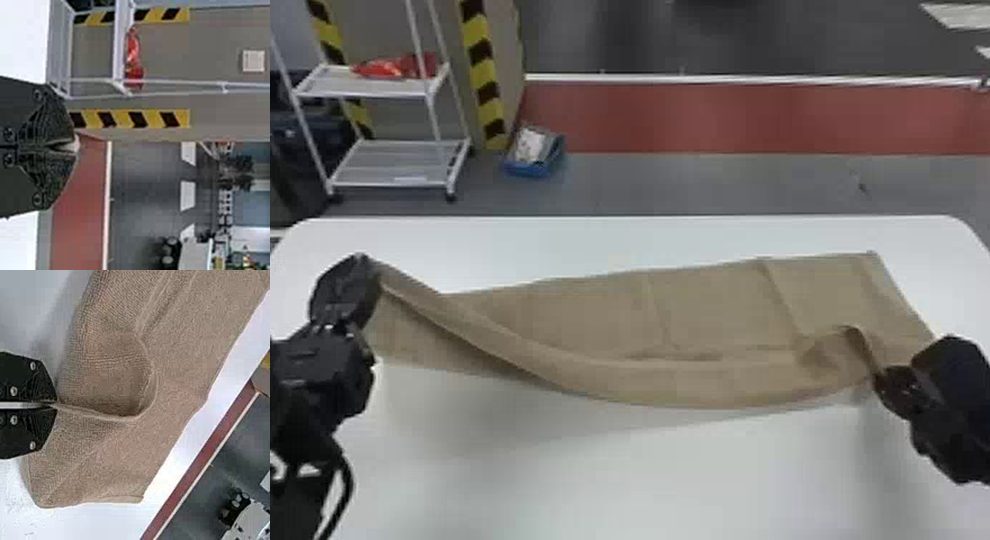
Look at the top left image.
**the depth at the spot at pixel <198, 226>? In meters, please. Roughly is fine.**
I'd say 8.5 metres.

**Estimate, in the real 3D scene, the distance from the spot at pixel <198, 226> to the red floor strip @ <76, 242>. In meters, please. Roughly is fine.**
About 6.4 metres, straight-line.

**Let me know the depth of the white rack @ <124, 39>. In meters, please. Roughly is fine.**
2.0 metres, roughly.

